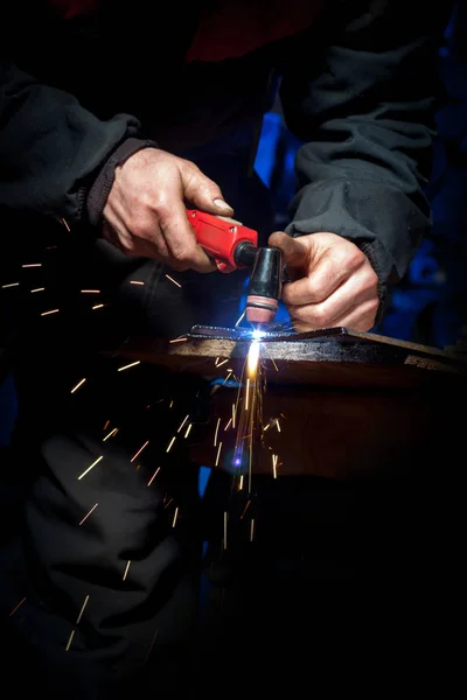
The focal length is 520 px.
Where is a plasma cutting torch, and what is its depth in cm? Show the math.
Position in the image: (239, 257)
Endpoints: (195, 209), (277, 310)
Apparent size = sqrt((277 - 195)**2 + (310 - 209)**2) = 130 px
Physical size ~ 13.5 cm
Distance from the camera = focal length * physical size / apparent size = 520 * 13.5 / 130 = 54.0 cm
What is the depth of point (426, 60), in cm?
79.2
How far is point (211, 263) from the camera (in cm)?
57.0
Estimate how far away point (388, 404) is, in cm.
55.5
